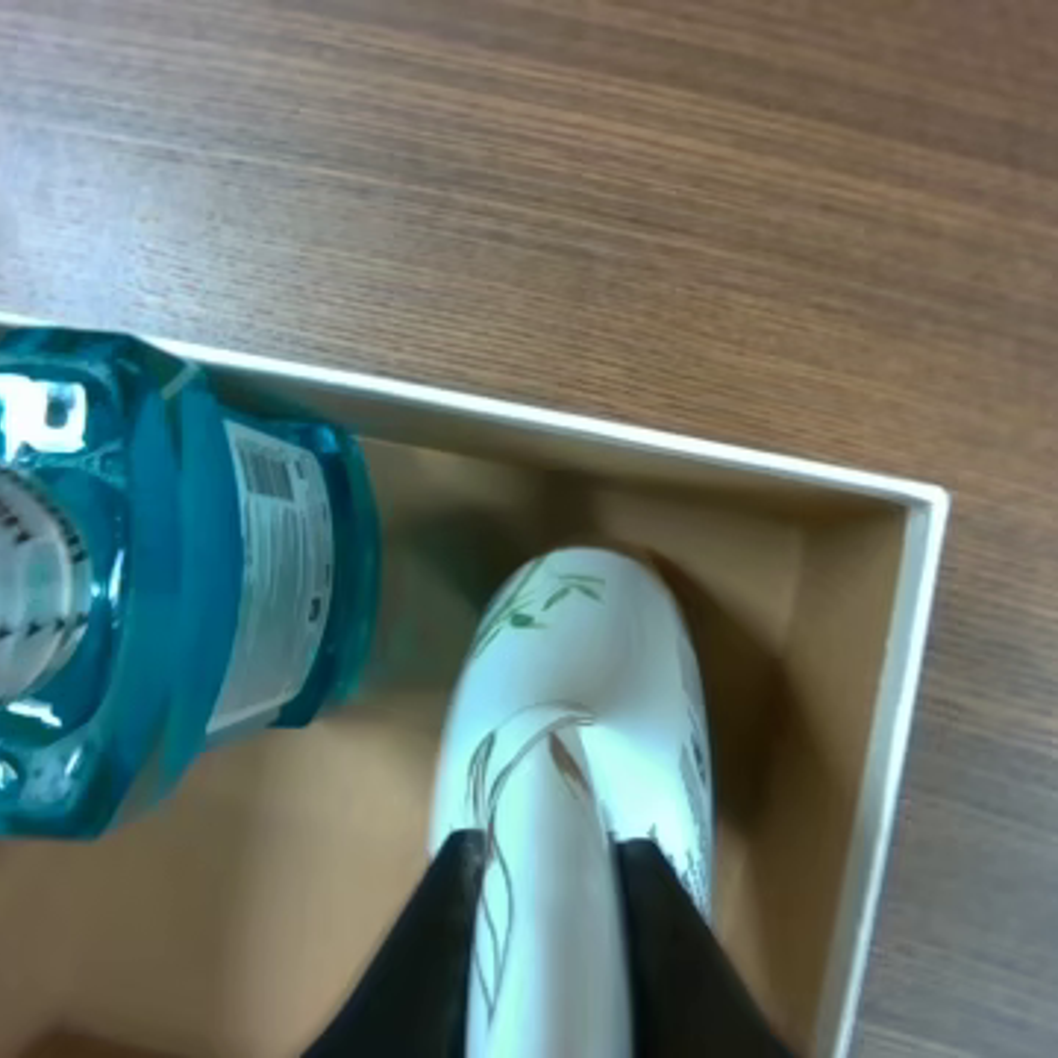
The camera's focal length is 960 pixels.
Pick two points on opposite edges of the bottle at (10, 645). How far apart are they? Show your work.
Real size ≈ 7.1 cm
Edge pixels: (10, 333), (10, 833)
Size in the image = 833 - 333 = 500 px
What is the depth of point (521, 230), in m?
0.268
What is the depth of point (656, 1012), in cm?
6.1
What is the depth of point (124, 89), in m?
0.274
